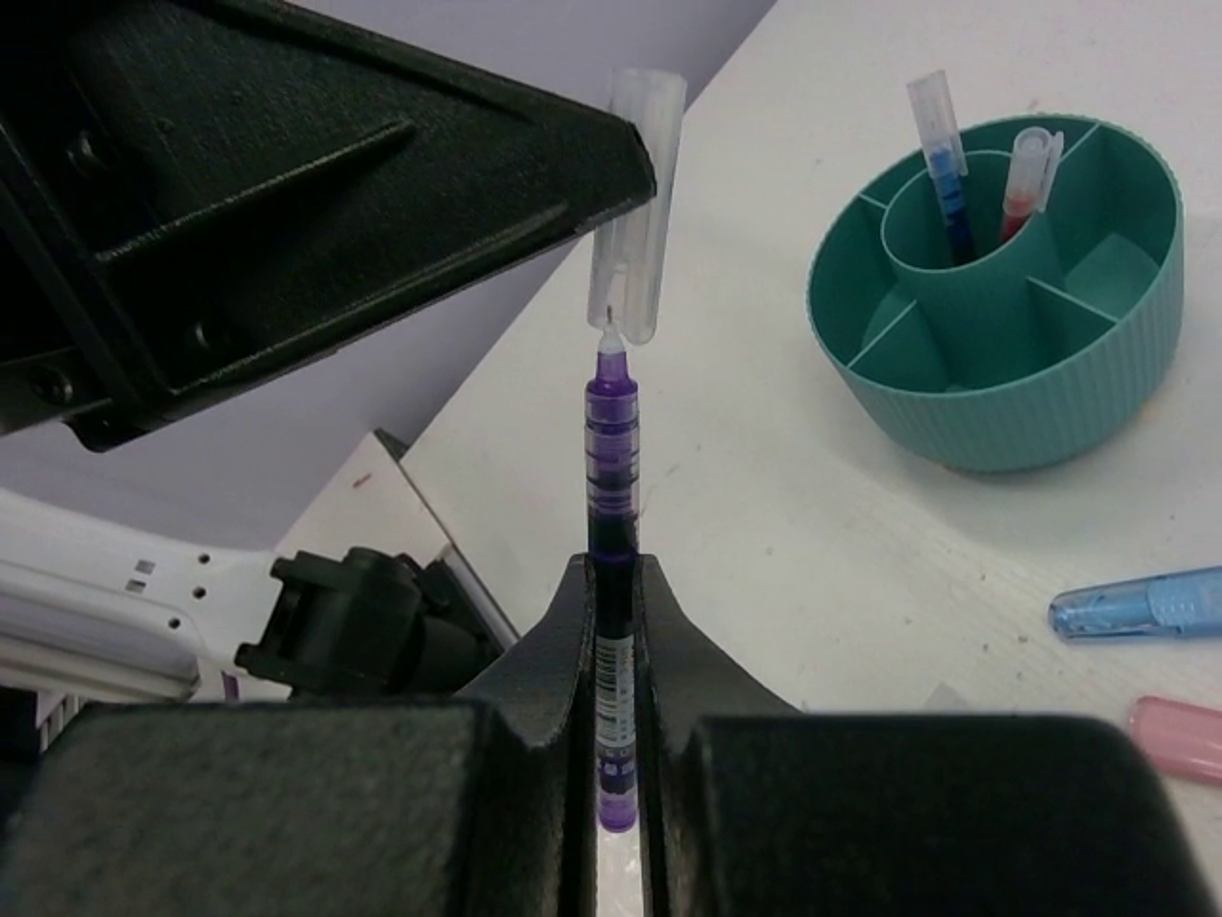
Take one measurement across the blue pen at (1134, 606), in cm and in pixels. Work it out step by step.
True size ≈ 2.2 cm
Edge pixels: (1134, 580), (1135, 636)
Size in the image = √((1135 − 1134)² + (636 − 580)²) = 56 px
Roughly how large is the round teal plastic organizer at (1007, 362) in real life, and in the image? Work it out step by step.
True size ≈ 16.0 cm
Edge pixels: (995, 123), (995, 470)
Size in the image = 470 − 123 = 347 px
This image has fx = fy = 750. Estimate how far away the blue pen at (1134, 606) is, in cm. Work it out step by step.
Depth = focal length × true size / size in the image = 750 × 2.2 / 56 = 29.5 cm
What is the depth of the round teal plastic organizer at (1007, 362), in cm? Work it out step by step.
Depth = focal length × true size / size in the image = 750 × 16.0 / 347 = 34.6 cm
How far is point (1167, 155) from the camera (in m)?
0.391
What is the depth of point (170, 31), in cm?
10.1
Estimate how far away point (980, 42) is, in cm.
50.2
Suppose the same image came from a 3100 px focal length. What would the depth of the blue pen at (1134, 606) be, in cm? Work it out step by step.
Depth = focal length × true size / size in the image = 3100 × 2.2 / 56 = 121.8 cm
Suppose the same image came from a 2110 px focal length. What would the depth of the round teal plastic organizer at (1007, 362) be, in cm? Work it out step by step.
Depth = focal length × true size / size in the image = 2110 × 16.0 / 347 = 97.3 cm
